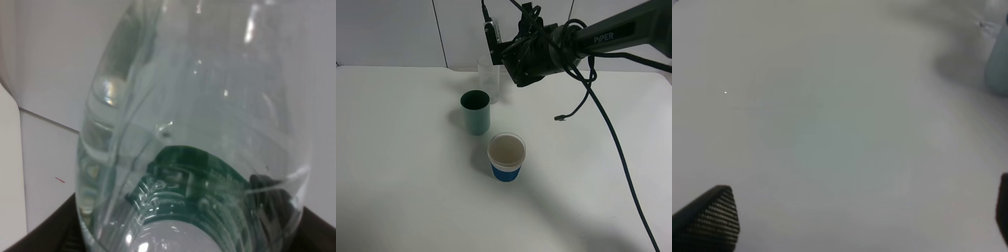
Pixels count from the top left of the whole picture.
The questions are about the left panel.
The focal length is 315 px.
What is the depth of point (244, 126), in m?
0.26
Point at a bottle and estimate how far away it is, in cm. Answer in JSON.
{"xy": [194, 131], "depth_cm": 27.8}
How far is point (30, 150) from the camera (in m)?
0.34
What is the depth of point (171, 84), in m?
0.27
